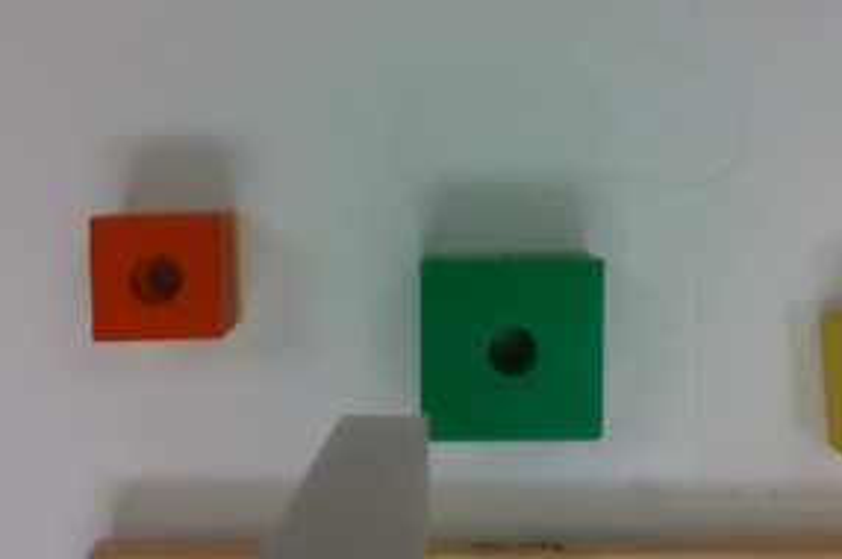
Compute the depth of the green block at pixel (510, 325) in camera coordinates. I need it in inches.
11 in
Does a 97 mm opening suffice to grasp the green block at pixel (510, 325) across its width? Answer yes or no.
Yes
